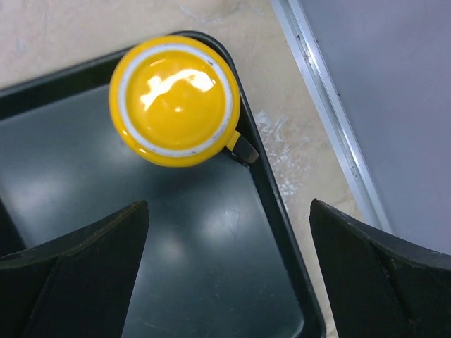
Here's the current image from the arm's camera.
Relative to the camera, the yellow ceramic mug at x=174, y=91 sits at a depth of 7 in.
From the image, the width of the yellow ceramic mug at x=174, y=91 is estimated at 3 in.
